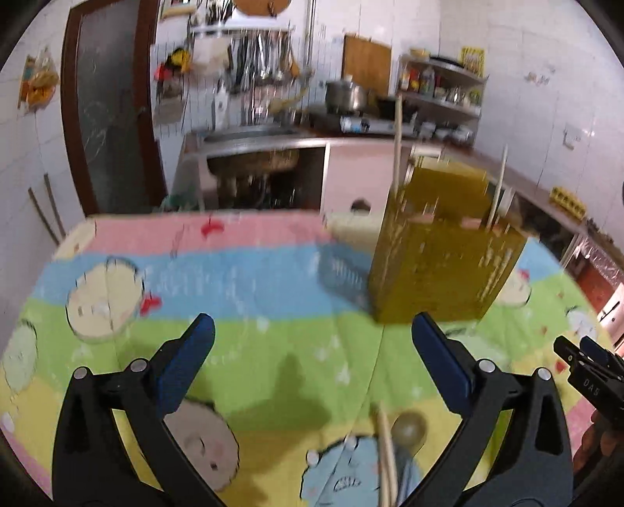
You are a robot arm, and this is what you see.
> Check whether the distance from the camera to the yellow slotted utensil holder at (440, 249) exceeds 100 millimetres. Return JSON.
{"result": true}
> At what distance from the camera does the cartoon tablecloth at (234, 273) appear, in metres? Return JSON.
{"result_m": 0.29}
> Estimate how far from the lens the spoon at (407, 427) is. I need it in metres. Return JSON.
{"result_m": 0.15}
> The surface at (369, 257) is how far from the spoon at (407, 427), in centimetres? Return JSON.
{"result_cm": 22}
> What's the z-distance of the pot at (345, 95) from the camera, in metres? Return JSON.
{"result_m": 1.08}
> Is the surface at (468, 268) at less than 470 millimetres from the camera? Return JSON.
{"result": true}
